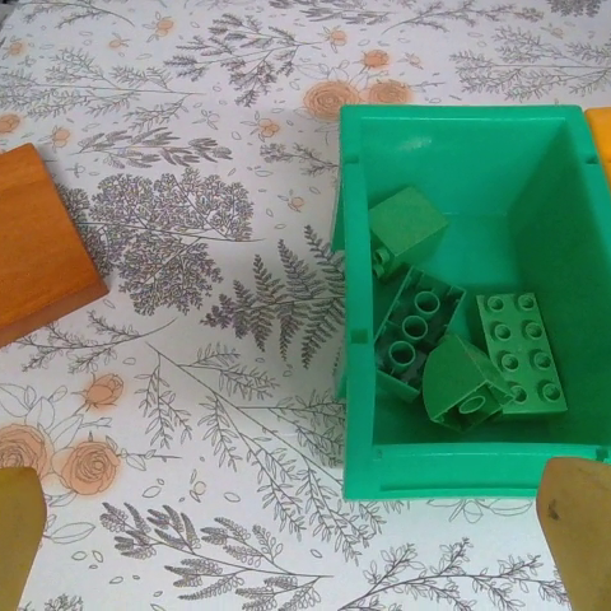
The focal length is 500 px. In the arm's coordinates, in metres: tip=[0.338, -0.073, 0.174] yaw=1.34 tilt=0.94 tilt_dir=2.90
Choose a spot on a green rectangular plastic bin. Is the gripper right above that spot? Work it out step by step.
Green rectangular plastic bin: pixel (514, 177)
Where the gripper would land: (285, 536)
Error right in the picture: about 0.130 m
Error up in the picture: about 0.176 m
Picture right, in the arm's axes = (cos(yaw), sin(yaw)) = (cos(1.34), sin(1.34)) = (0.229, 0.973)
Picture up, in the arm's axes = (-sin(yaw), cos(yaw)) = (-0.973, 0.229)
Move = error right * picture right + error up * picture up = 0.130 * (0.229, 0.973) + 0.176 * (-0.973, 0.229) = (-0.141, 0.167) m
Target = tip + move = (0.338, -0.073) + (-0.141, 0.167) = (0.197, 0.094) m
Distance to move = sqrt((-0.141)^2 + 0.167^2) = 0.219 m
Lined up (within 0.02 m)? 0.219 >= 0.02, so no
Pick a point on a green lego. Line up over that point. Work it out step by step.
Green lego: pixel (407, 225)
Where the gripper would land: (285, 536)
Error right in the picture: about 0.069 m
Error up in the picture: about 0.150 m
Picture right, in the arm's axes = (cos(yaw), sin(yaw)) = (cos(1.34), sin(1.34)) = (0.229, 0.973)
Picture up, in the arm's axes = (-sin(yaw), cos(yaw)) = (-0.973, 0.229)
Move = error right * picture right + error up * picture up = 0.069 * (0.229, 0.973) + 0.150 * (-0.973, 0.229) = (-0.130, 0.101) m
Target = tip + move = (0.338, -0.073) + (-0.130, 0.101) = (0.208, 0.028) m
Distance to move = sqrt((-0.130)^2 + 0.101^2) = 0.165 m
Lined up to begin with (within 0.02 m)? 0.165 >= 0.02, so no
